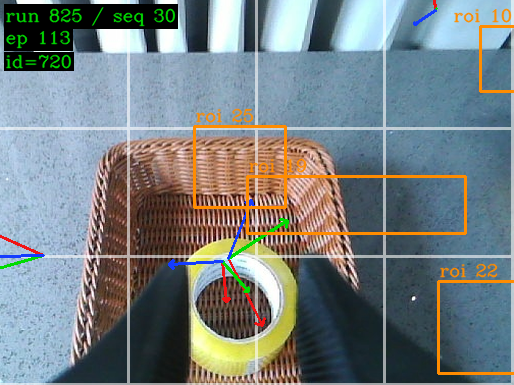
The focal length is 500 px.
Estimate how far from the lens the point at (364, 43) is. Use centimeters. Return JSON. {"answer_cm": 70.8}
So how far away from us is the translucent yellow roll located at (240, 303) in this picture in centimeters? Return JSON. {"answer_cm": 49.7}
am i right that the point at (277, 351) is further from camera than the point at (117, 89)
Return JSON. {"answer": false}
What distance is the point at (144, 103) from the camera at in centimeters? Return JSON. {"answer_cm": 63.5}
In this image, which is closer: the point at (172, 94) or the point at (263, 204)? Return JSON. {"answer": "point at (263, 204)"}
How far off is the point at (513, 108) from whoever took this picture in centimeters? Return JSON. {"answer_cm": 67.7}
